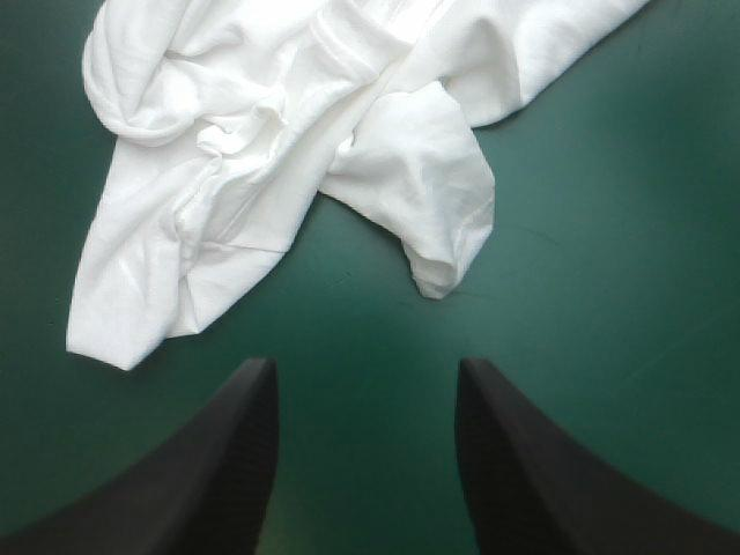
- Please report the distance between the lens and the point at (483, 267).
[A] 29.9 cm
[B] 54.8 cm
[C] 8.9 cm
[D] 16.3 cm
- [A] 29.9 cm
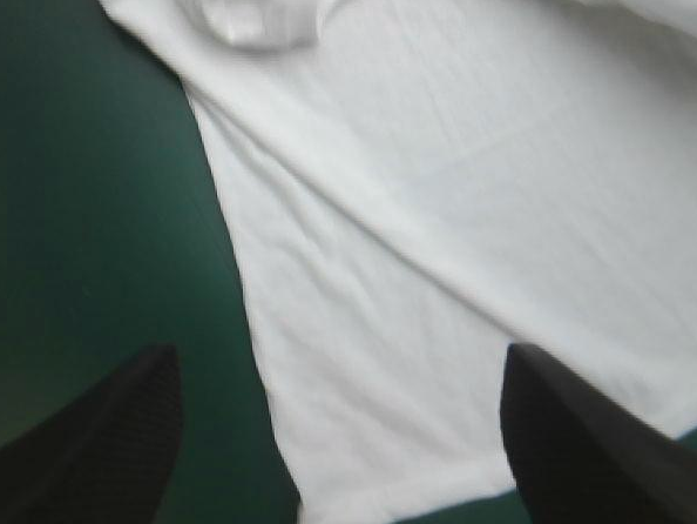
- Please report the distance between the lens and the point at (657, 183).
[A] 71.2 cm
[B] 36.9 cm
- [B] 36.9 cm
